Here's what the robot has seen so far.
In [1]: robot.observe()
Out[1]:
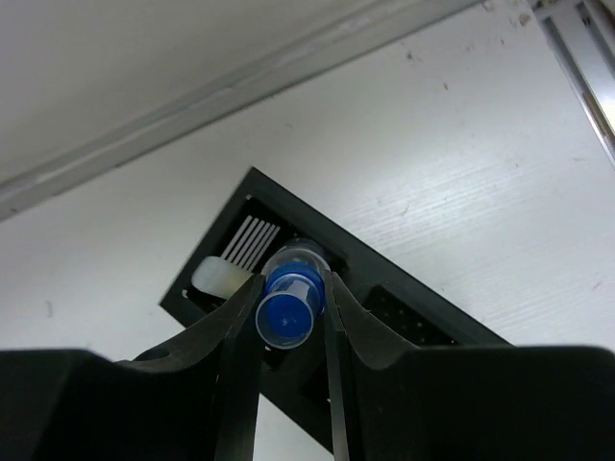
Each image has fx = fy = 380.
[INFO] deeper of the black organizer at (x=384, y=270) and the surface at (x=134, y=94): The surface at (x=134, y=94).
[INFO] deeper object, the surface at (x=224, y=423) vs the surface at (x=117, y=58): The surface at (x=117, y=58).
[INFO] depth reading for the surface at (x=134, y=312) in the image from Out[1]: 38.5 cm.
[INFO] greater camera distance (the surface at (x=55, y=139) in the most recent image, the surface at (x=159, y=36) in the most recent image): The surface at (x=55, y=139) in the most recent image.
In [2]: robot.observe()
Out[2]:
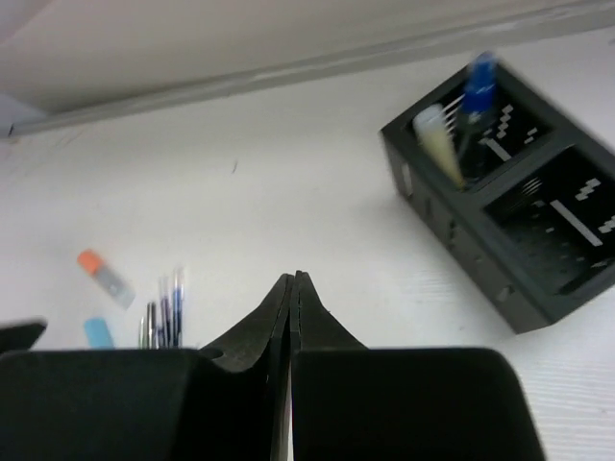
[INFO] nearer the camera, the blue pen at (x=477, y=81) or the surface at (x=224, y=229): The blue pen at (x=477, y=81).
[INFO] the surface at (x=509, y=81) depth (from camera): 28.4 cm.
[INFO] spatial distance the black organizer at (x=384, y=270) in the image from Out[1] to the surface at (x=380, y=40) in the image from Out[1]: 26.3 cm.
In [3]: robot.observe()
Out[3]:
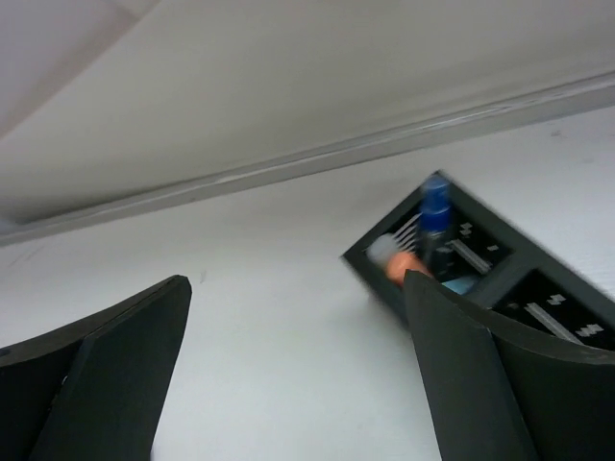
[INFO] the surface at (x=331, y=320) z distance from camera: 41.6 cm.
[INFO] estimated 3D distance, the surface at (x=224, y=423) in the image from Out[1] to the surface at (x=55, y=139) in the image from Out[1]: 44.6 cm.
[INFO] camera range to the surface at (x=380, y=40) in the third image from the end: 36.7 cm.
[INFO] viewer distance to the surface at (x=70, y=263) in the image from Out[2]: 55.4 cm.
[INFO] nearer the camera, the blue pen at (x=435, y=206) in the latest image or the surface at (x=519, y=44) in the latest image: The blue pen at (x=435, y=206) in the latest image.
